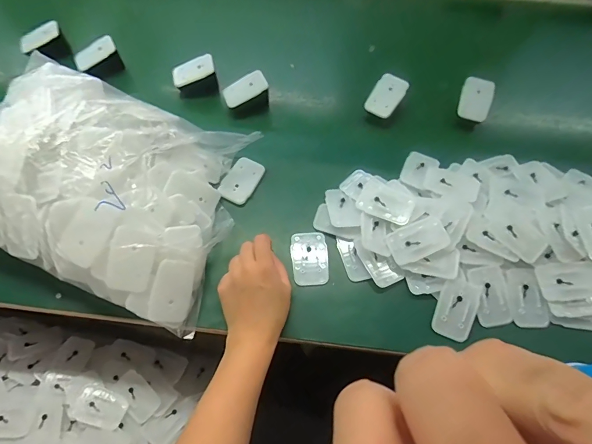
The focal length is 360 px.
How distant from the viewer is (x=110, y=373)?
54.0cm

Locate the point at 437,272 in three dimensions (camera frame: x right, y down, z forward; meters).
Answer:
(0.169, 0.060, 0.436)

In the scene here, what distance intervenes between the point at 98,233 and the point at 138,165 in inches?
3.29

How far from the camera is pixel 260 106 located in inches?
23.14

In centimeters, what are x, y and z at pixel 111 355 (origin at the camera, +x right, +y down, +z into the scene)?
(-28.3, 20.5, 55.9)

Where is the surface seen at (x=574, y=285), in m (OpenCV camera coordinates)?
(0.329, 0.075, 0.430)

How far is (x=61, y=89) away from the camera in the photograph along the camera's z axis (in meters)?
0.441

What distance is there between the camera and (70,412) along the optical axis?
0.500m

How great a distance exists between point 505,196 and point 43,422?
0.687 meters

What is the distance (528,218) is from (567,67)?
1.993ft

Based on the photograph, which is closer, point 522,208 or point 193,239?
point 193,239

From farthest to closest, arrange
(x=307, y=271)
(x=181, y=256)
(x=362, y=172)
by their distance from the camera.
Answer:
(x=362, y=172), (x=307, y=271), (x=181, y=256)

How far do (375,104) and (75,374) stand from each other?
0.598 meters

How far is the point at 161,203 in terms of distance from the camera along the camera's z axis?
42.6 cm

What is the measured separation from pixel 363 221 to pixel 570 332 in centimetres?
27.2

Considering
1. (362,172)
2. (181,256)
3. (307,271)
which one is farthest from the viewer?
(362,172)

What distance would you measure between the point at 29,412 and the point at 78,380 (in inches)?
2.50

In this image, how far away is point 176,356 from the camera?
569mm

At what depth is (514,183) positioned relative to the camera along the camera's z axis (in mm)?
495

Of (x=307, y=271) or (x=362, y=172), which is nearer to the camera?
(x=307, y=271)

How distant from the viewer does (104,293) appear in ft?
1.295

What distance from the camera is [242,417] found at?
33.5 cm
